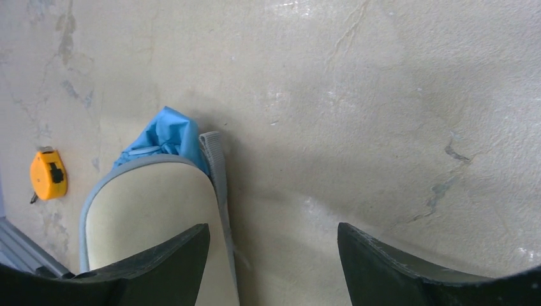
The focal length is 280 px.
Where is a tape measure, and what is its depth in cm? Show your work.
Position in the image: (48, 174)
Edge pixels: (48, 146), (48, 199)
Apparent size = 199 − 146 = 53 px
Real size ≈ 6.8 cm
Distance = focal length × real size / apparent size = 280 × 6.8 / 53 = 35.9 cm
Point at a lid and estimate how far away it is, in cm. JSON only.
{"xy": [150, 213], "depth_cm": 13.6}
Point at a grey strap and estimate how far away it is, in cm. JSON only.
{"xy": [217, 167], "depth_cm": 18.4}
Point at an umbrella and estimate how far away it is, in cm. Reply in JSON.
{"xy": [167, 134], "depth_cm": 18.5}
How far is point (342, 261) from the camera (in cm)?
13.7
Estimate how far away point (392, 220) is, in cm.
15.2
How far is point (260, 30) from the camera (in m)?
0.18
